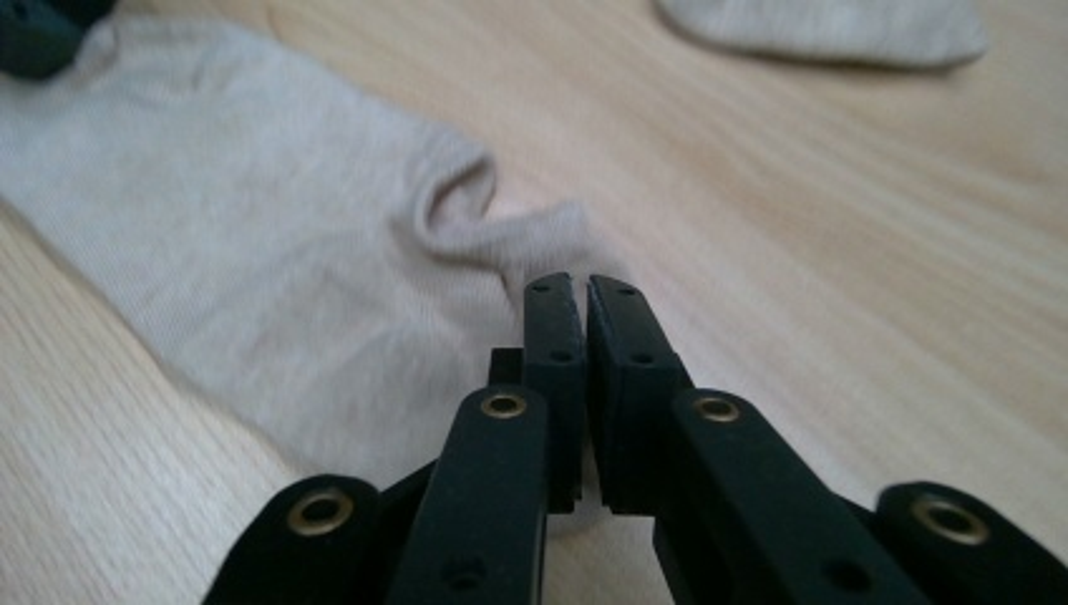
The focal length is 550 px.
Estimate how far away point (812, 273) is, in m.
0.14
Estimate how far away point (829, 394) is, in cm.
12.1
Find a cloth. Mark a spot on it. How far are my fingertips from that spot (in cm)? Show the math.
Where the fingertips would meet: pixel (576, 334), depth ≈ 11.2 cm
Cloth: pixel (880, 31), depth ≈ 16.9 cm
Forward = object depth − fingertip depth = 16.9 − 11.2 = 5.7 cm
Right of the fingertips ≈ 9.9 cm
Down from the fingertips ≈ -9.1 cm
Straight-line distance = √(forward² + right² + down²) = √(5.7² + 9.9² + (-9.1)²) = 14.6 cm
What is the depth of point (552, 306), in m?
0.09
